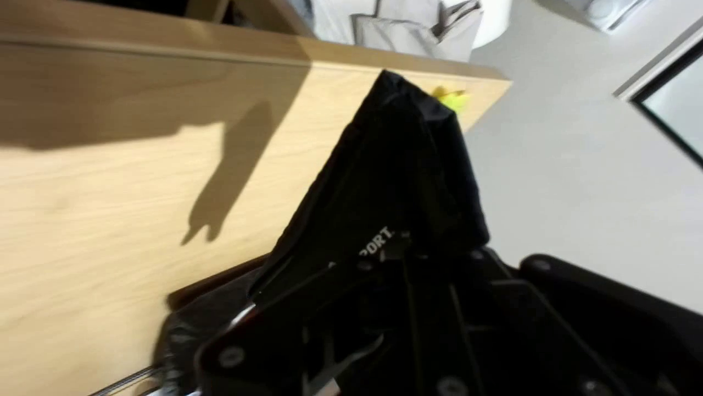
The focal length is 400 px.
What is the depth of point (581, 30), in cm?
123.9
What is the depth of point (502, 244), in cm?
160.4
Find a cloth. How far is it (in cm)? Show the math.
Pixel: (416, 26)
Edges: (355, 31), (477, 31)
Size in the image = 477 - 355 = 122 px
True size: about 30.8 cm
Distance from the camera = focal length * true size / size in the image = 400 * 30.8 / 122 = 101.0 cm
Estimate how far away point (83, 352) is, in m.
0.37
